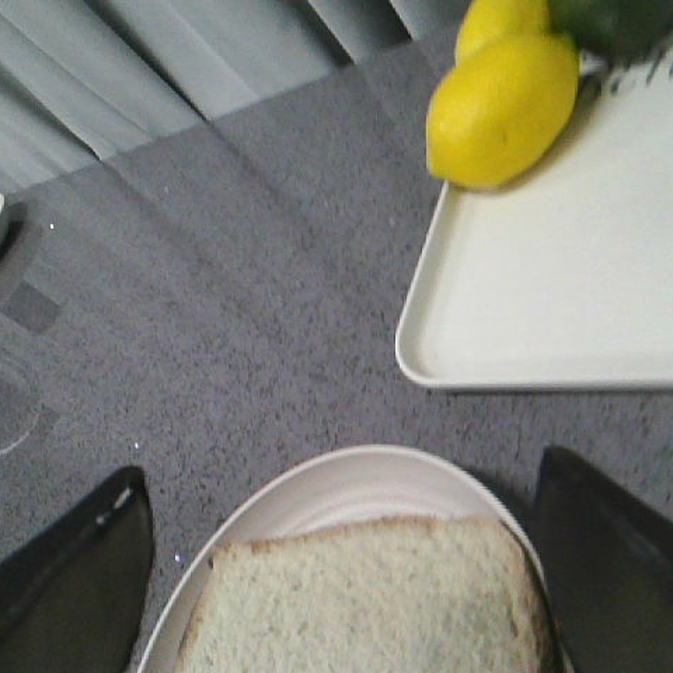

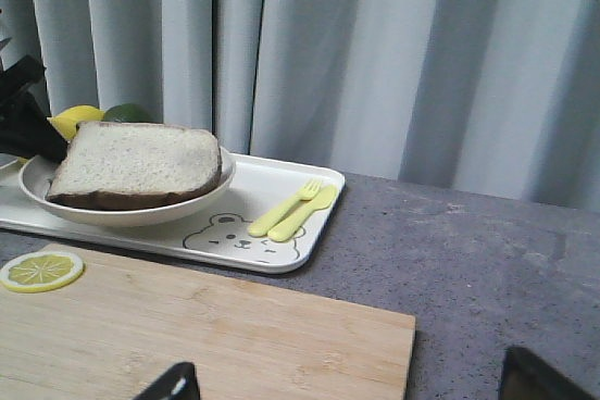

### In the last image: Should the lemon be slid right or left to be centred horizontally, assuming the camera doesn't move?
right

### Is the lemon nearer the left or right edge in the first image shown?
right

